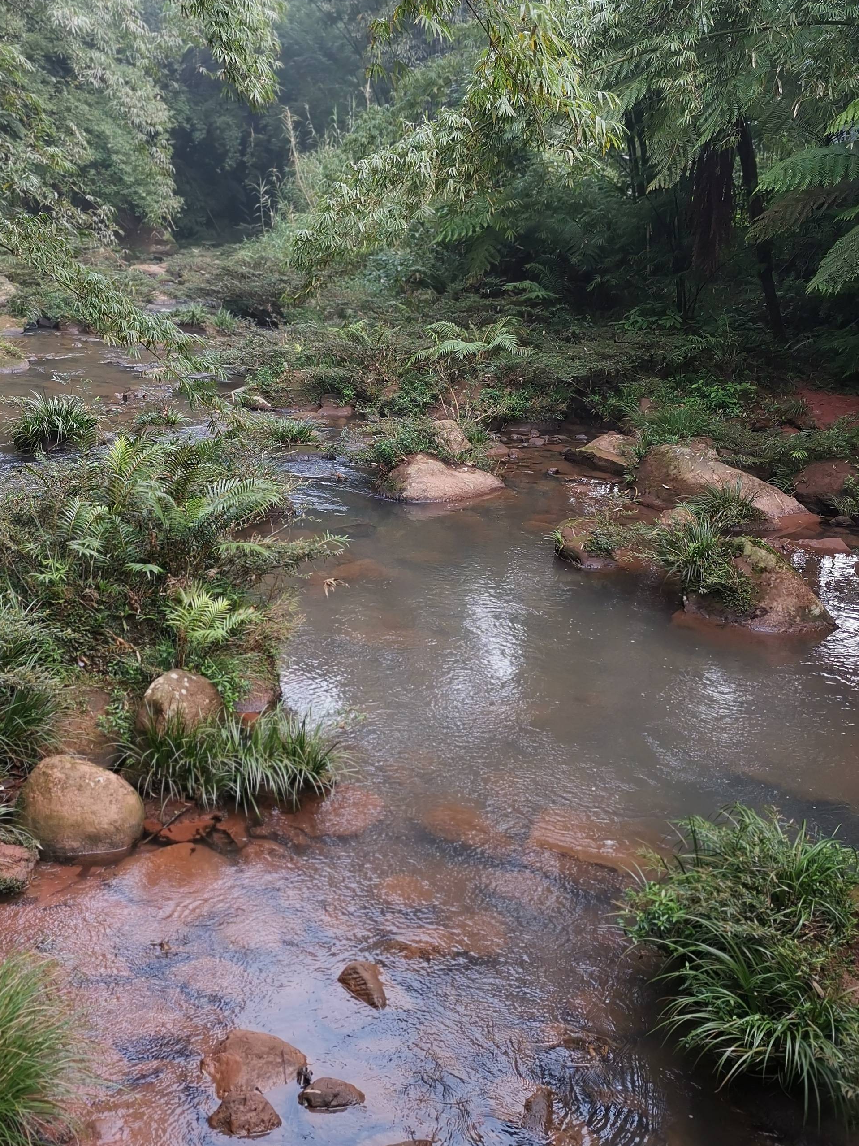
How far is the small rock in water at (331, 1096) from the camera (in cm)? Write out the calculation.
Opposite edges: (298, 1094), (365, 1097)
Real span ≈ 23.0 cm
Span in pixels = sqrt((365 - 298)^2 + (1097 - 1094)^2) = 67 px
Focal length ≈ 870 px
Distance from the camera = focal length * real span / span in pixels = 870 * 23.0 / 67 = 298.7 cm
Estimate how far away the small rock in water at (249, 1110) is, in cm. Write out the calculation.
Opposite edges: (208, 1124), (276, 1112)
Real span ≈ 22.8 cm
Span in pixels = sqrt((276 - 208)^2 + (1124 - 1112)^2) = 69 px
Distance from the camera = focal length * real span / span in pixels = 870 * 22.8 / 69 = 287.5 cm
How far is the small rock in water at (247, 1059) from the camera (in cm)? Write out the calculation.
Opposite edges: (201, 1069), (297, 1049)
Real span ≈ 34.5 cm
Span in pixels = sqrt((297 - 201)^2 + (1069 - 1049)^2) = 98 px
Distance from the camera = focal length * real span / span in pixels = 870 * 34.5 / 98 = 306.3 cm
